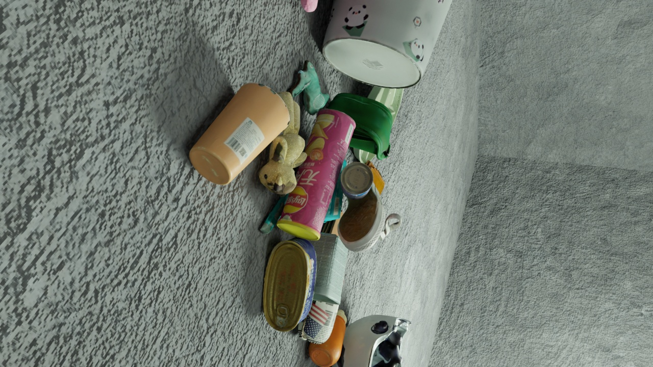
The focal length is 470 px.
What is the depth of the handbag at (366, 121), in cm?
88.1
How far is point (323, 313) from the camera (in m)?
0.86
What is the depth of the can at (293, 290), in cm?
76.3
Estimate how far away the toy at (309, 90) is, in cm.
78.2
